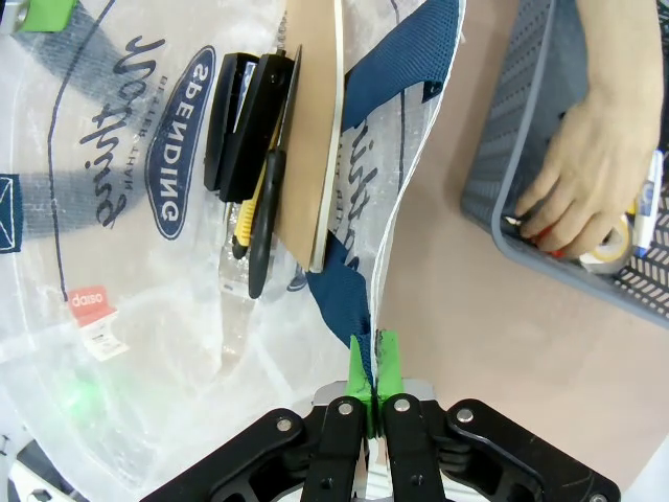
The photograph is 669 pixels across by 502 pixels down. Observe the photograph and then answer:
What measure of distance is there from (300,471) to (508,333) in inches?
14.05

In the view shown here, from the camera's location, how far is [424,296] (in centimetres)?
37.6

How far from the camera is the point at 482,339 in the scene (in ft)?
1.269

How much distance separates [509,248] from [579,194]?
0.095m

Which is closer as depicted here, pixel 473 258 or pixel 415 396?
pixel 415 396

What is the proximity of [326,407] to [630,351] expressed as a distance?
504mm

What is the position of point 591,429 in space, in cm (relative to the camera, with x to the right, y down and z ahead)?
(37.0, 24.7, 41.9)

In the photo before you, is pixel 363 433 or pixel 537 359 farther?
pixel 537 359

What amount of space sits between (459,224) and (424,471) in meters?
0.315

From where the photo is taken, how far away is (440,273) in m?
0.371

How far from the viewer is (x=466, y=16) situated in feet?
1.020

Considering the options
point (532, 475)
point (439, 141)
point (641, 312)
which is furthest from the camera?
point (439, 141)

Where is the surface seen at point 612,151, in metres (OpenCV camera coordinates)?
(0.188, -0.073, 0.201)

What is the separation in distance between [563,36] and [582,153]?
17.9cm

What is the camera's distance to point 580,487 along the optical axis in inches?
2.41

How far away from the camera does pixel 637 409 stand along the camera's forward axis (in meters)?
0.414

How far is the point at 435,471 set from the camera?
72 mm

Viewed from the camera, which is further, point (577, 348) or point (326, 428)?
point (577, 348)

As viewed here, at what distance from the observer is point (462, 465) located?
0.291 ft

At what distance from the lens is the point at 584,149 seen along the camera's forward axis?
0.713 ft

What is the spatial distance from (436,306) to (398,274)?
0.054 metres

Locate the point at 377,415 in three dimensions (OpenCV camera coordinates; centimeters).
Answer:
(1.3, 4.7, 10.7)

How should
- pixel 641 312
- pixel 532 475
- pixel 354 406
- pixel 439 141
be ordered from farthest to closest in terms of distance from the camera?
pixel 439 141 → pixel 641 312 → pixel 354 406 → pixel 532 475
